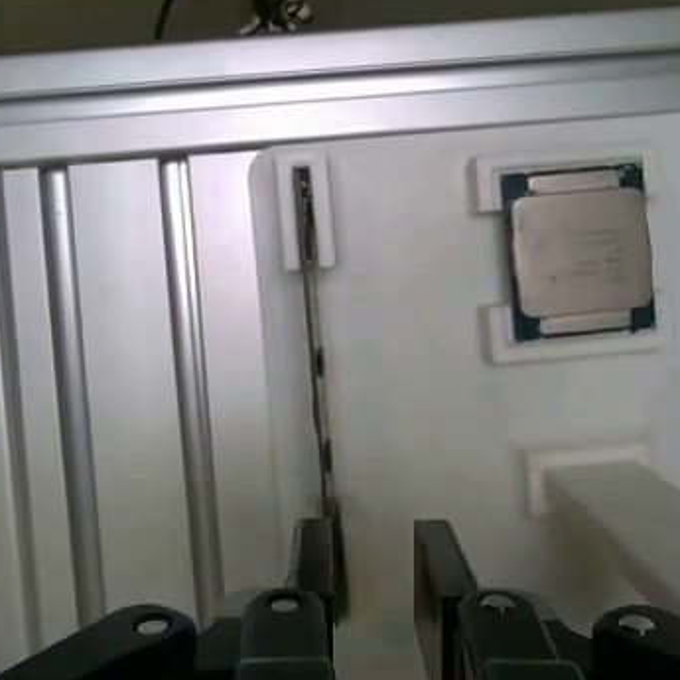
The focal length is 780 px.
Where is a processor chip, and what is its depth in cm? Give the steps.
Position in the image: (580, 245)
Edges: (571, 170), (586, 333)
Size in pixels = sqrt((586 - 571)^2 + (333 - 170)^2) = 164 px
Physical size ≈ 5.1 cm
Distance = focal length * physical size / size in pixels = 780 * 5.1 / 164 = 24.3 cm
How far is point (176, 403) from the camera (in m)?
0.257
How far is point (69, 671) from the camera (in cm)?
8.1
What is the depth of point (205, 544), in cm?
25.7
